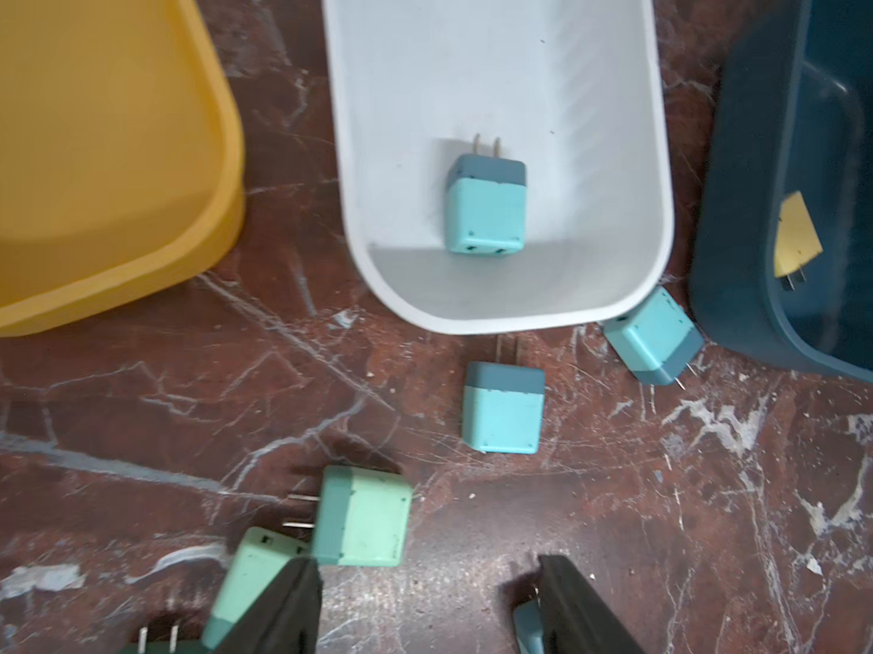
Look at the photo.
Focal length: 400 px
Depth aside, aligning with the yellow plastic box seen at (x=46, y=154) needs a move of 0.18 meters left and 0.08 meters up.
The sideways correction needed to align the end effector with the white plastic box seen at (x=476, y=74) is 0.03 meters right.
